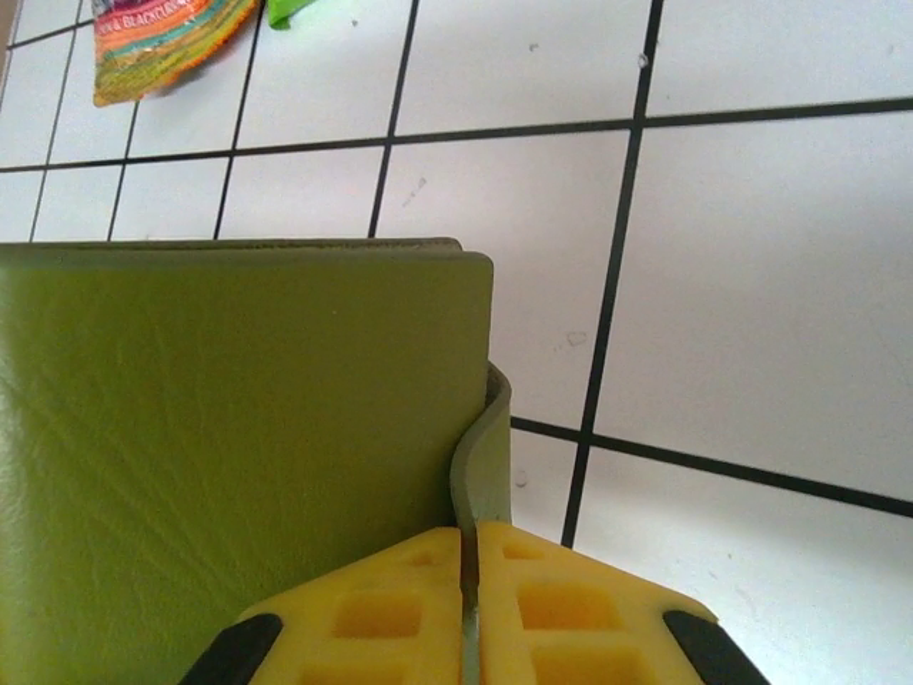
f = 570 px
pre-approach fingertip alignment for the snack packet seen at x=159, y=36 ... 14.7 cm left, 8.7 cm up
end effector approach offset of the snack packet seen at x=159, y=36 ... 24.0 cm
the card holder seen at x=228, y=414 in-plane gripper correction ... 3.0 cm left, 3.4 cm up
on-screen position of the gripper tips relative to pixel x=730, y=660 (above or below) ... above
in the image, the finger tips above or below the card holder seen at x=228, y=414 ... below
